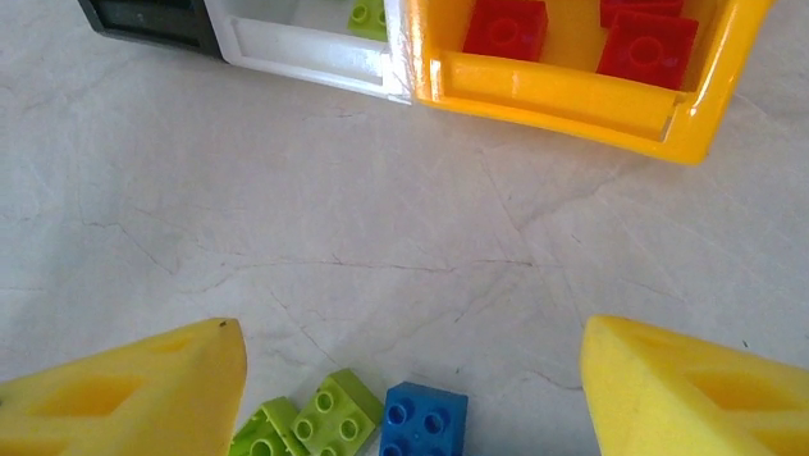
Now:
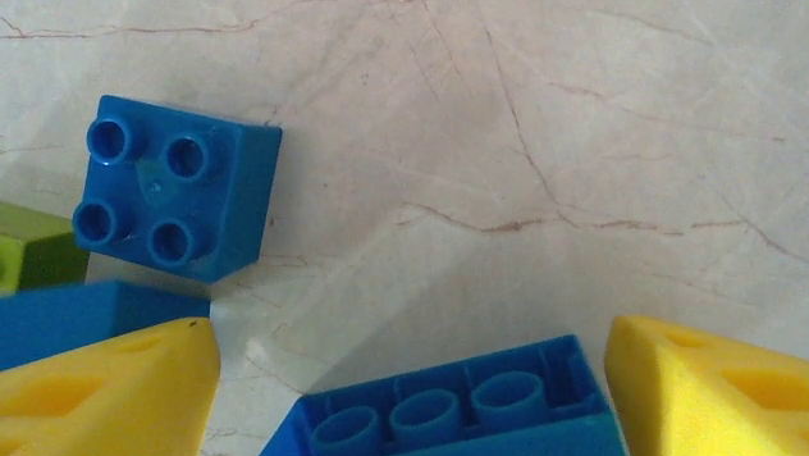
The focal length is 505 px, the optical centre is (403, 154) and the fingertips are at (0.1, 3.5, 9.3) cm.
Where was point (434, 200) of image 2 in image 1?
[541, 369]
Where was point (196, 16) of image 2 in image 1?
[425, 262]
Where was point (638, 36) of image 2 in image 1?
[646, 295]
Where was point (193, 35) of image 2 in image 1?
[423, 271]
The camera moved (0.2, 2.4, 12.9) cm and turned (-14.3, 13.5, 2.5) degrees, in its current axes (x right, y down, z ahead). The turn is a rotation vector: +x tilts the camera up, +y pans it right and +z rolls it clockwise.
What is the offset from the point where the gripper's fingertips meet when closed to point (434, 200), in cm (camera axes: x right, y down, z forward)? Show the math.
In image 1: (541, 369)
Lens distortion: small, but the point shifts too little to triangulate reliably
Depth ≈ 10.9 cm
Right of the camera = (x − centre x) × depth / focal length = (434 − 403) × 10.9 / 505 = 0.7 cm
Down from the camera = (y − centre y) × depth / focal length = (200 − 154) × 10.9 / 505 = 1.0 cm
Offset = (right, down, depth) − fingertips = (0.7, 1.0, 10.9) − (0.1, 3.5, 9.3) = (0.6, -2.5, 1.6) cm
Would the fingertips close on that exact spot? no
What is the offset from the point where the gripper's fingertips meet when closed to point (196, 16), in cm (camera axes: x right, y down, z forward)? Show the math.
In image 1: (425, 262)
Lens distortion: small
With the camera's turn undone = (425, 262) rotated by (14.3, -13.5, -2.5) degrees = (307, 136)
Shift in y = 136 − 16 = 120 px
Pixels from centre = 136 − 154 = -18 px
Depth = (focal length × move down − pixels from centre × move ahead) / shift = (505 × 2.4 − (-18) × 12.9) / 120 = (1212 − (-232.2)) / 120 = 1444.2 / 120 = 12.0 cm
Right of the camera = (x − centre x) × depth / focal length = (196 − 403) × 12.0 / 505 = -4.9 cm
Down from the camera = (y − centre y) × depth / focal length = (16 − 154) × 12.0 / 505 = -3.3 cm
Offset = (right, down, depth) − fingertips = (-4.9, -3.3, 12.0) − (0.1, 3.5, 9.3) = (-5.0, -6.8, 2.7) cm
Would the fingertips close on that exact spot? no
